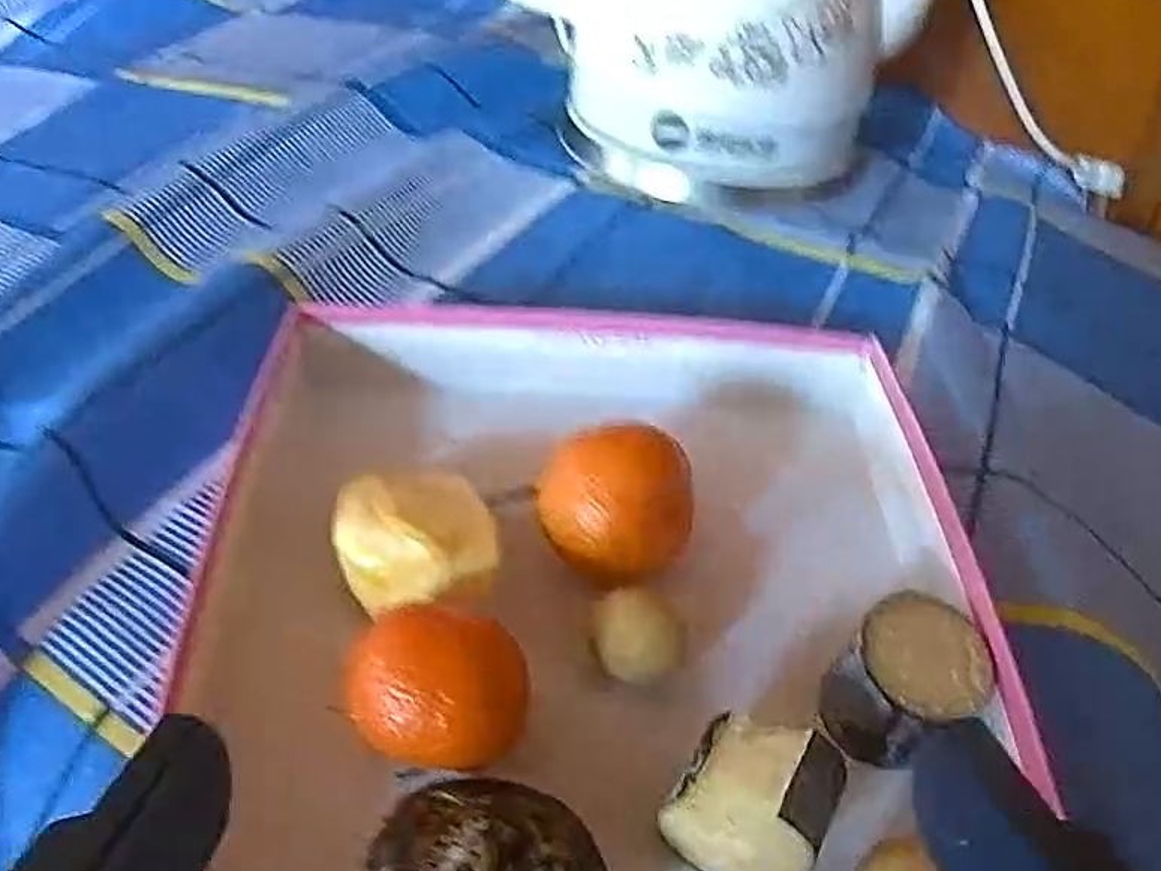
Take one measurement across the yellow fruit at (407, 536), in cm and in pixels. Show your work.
True size ≈ 3.9 cm
Edge pixels: (334, 551), (493, 520)
Size in the image = √((493 - 334)² + (551 - 520)²) = 162 px
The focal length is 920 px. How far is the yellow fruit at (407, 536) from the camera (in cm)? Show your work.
Depth = focal length × true size / size in the image = 920 × 3.9 / 162 = 22.1 cm
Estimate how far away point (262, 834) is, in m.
0.18
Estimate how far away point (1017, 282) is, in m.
0.38
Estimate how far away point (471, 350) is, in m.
0.28
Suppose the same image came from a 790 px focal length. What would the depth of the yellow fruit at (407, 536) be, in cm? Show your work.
Depth = focal length × true size / size in the image = 790 × 3.9 / 162 = 19.0 cm
